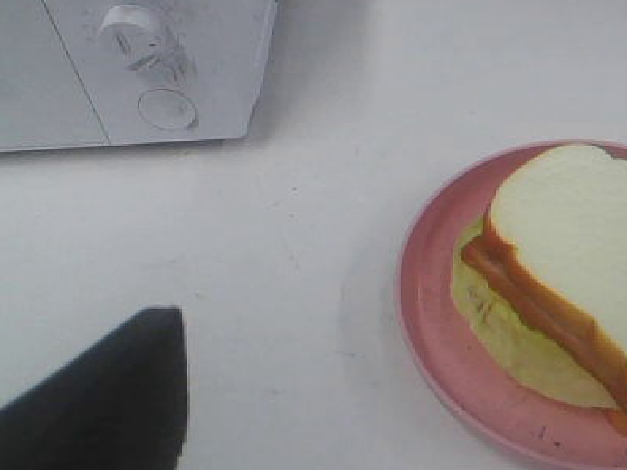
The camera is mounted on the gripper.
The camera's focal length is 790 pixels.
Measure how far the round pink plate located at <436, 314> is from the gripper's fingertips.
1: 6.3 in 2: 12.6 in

2: 12.6 in

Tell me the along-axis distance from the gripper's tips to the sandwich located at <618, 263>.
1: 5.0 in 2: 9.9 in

2: 9.9 in

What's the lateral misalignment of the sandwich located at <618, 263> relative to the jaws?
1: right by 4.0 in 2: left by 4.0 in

1: right by 4.0 in

